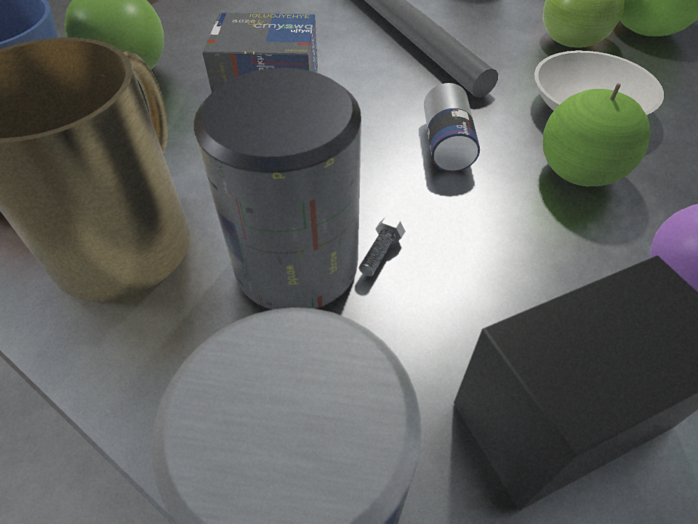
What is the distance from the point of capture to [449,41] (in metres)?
0.428

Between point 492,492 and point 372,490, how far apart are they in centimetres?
13.9

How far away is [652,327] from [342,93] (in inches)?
6.36

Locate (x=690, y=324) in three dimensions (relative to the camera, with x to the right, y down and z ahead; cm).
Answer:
(13.3, 2.5, 19.9)

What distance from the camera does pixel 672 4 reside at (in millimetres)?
436

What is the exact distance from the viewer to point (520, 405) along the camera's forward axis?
190 millimetres

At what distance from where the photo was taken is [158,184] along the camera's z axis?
0.886 feet

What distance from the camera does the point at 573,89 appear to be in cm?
42.1

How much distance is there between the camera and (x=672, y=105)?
41.4 cm

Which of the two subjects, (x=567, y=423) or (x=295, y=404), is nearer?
(x=295, y=404)

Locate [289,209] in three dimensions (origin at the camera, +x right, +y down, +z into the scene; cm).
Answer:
(-2.6, -2.3, 22.1)

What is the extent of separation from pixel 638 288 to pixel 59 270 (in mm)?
281

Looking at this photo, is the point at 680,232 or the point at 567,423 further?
the point at 680,232

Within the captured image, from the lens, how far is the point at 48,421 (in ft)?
3.435

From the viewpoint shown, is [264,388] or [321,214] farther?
[321,214]

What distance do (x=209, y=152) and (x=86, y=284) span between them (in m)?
0.125

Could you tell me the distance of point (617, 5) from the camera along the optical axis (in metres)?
0.429

